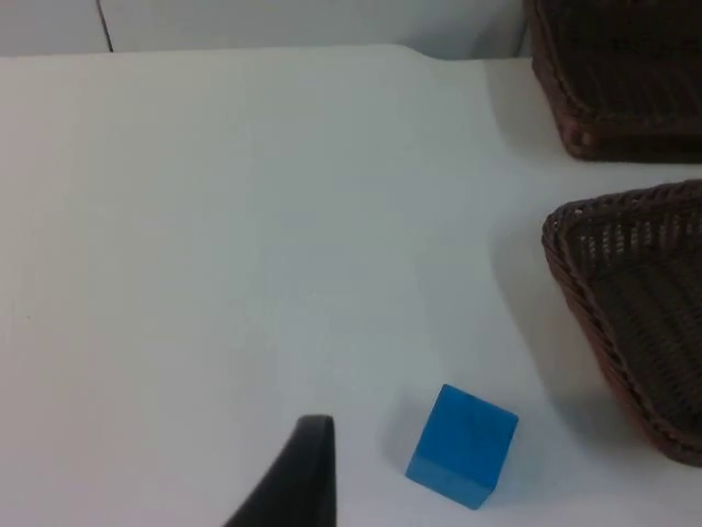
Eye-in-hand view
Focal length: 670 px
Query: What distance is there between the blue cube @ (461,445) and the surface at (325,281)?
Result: approximately 6.6 inches
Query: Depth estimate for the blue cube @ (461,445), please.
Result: approximately 15.4 inches
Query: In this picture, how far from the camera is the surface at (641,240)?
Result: approximately 19.9 inches
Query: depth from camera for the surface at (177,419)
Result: approximately 17.2 inches
